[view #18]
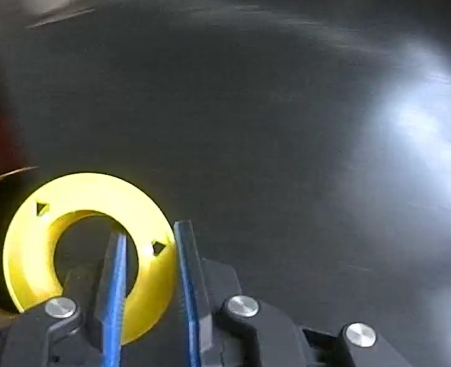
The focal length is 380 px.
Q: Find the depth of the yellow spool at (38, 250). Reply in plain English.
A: As far as I can tell, the yellow spool at (38, 250) is 0.113 m from the camera.
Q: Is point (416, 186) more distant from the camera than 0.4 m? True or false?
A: false
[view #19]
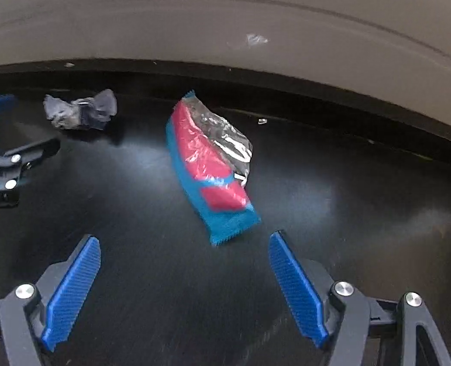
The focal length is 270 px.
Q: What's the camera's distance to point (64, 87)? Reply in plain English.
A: The depth of point (64, 87) is 0.272 m.
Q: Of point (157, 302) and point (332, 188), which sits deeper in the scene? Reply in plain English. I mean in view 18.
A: Between point (157, 302) and point (332, 188), the more distant from the lens is point (332, 188).
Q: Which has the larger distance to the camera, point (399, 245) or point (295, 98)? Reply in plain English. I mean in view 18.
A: As for point (399, 245) and point (295, 98), the farther away is point (295, 98).
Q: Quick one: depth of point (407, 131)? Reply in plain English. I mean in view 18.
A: The depth at point (407, 131) is 0.270 m.
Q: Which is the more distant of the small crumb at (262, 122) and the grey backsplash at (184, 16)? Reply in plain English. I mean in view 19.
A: Of the two, the small crumb at (262, 122) and the grey backsplash at (184, 16), the farther is the small crumb.
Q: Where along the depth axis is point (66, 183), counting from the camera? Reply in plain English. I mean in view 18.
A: The distance from the camera to point (66, 183) comes out to 0.119 m.
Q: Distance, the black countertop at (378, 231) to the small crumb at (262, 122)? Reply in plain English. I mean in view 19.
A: The small crumb at (262, 122) lies at a distance from the black countertop at (378, 231) of about 0.145 m.
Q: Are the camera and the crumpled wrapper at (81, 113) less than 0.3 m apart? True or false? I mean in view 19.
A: true
